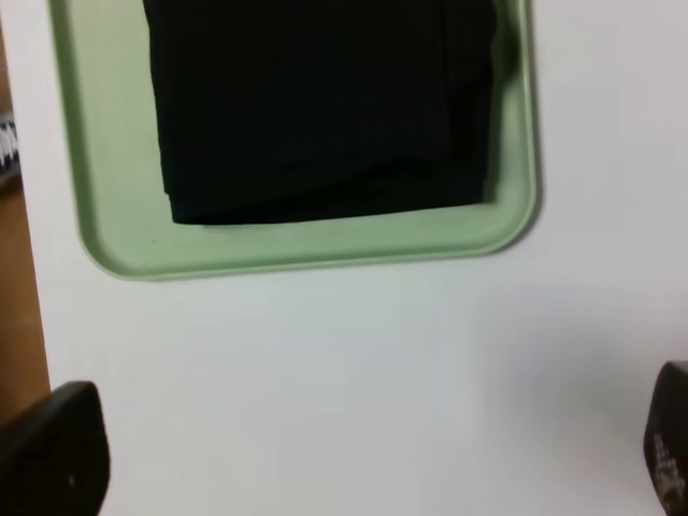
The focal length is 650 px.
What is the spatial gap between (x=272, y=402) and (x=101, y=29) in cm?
24.6

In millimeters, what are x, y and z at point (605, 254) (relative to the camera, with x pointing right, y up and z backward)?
(141, 4, -361)

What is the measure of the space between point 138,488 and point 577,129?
34.3cm

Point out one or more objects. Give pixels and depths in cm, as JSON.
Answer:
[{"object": "tray", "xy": [302, 253], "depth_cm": 38.6}]

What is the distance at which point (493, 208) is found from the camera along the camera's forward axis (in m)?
0.364

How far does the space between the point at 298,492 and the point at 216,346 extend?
10.3 cm

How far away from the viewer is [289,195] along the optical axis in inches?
13.02

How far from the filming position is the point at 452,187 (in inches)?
13.31

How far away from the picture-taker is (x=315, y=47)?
31.0 centimetres

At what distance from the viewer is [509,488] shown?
1.252ft

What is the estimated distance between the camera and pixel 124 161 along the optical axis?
0.398 metres

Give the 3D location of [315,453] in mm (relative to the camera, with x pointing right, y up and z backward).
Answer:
(-21, -116, -399)

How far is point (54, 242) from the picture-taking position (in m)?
0.412

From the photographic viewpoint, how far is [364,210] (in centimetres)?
36.4

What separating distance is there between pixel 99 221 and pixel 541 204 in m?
0.263
